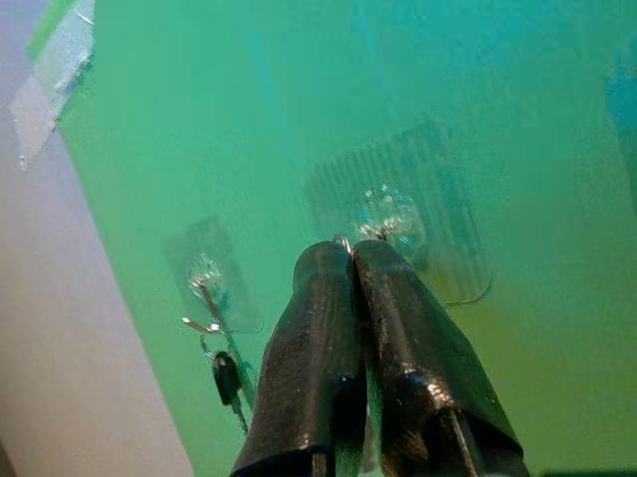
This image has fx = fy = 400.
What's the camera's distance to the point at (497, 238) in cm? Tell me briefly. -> Roughly 11.1 centimetres from the viewpoint.
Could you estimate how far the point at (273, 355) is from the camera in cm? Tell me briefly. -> Close to 6.5 centimetres.
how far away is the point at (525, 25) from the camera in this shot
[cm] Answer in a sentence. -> It's roughly 9.5 centimetres from the lens.
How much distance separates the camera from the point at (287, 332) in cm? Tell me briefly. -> About 6.8 centimetres from the camera.
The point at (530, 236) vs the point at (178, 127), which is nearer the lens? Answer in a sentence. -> The point at (530, 236) is nearer.
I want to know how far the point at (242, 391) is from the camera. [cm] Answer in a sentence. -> That's 20.5 centimetres.
